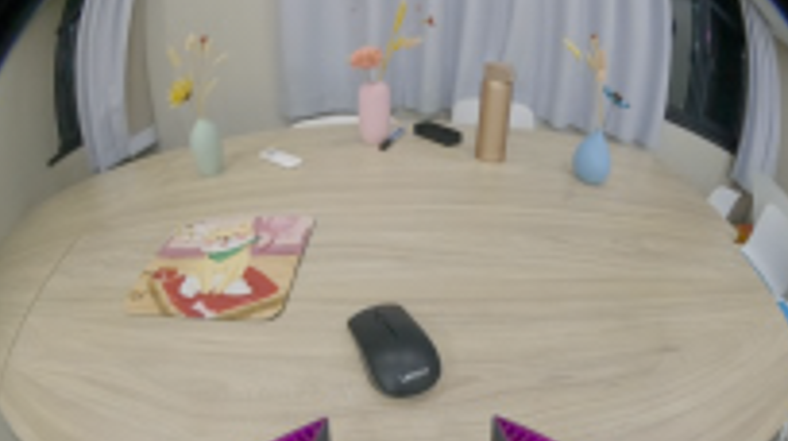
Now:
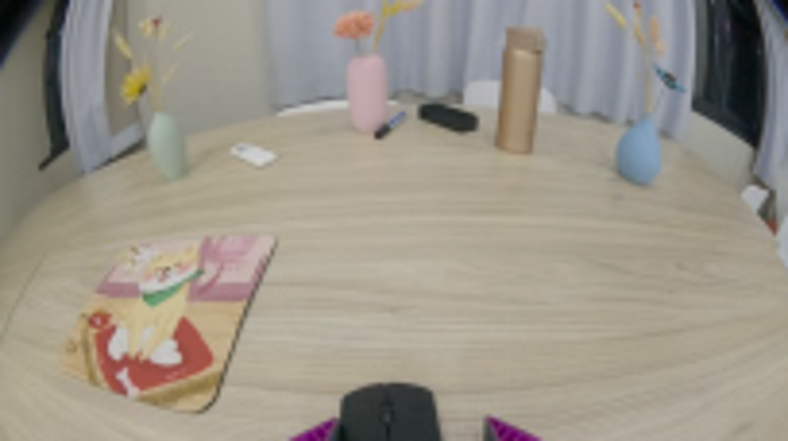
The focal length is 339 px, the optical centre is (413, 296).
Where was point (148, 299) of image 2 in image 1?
[214, 257]
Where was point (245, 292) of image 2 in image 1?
[296, 249]
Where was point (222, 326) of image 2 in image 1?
[282, 269]
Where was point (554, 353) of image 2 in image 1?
[506, 285]
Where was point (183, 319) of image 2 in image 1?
[249, 267]
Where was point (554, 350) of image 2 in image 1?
[507, 283]
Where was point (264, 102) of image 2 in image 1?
[274, 114]
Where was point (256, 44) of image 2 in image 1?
[269, 60]
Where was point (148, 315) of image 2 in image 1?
[216, 266]
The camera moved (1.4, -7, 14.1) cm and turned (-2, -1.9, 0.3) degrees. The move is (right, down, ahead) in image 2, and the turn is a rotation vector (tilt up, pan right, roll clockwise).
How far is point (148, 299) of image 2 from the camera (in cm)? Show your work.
Same point in image 1: (214, 257)
Lens distortion: too large to triangulate
Depth ≈ 26.9 cm
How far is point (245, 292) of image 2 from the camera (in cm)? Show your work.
Same point in image 1: (296, 249)
Lens distortion: too large to triangulate
Depth ≈ 27.6 cm
